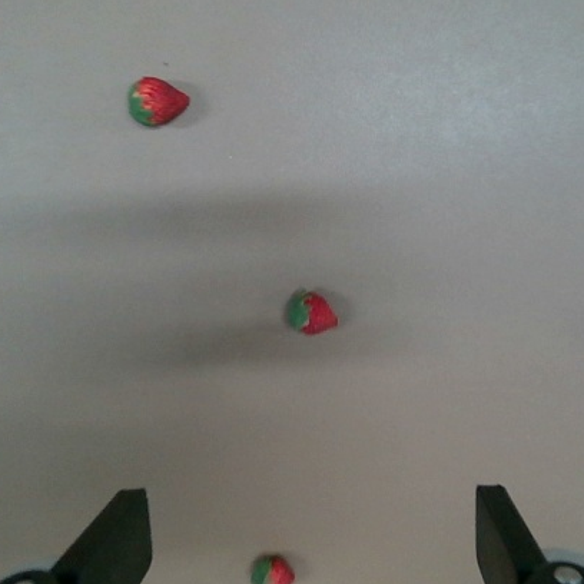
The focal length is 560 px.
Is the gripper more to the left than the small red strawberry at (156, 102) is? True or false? False
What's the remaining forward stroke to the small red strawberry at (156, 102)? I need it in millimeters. Still 217 mm.
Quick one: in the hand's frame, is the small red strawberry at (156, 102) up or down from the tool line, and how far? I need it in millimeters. It's 161 mm up.
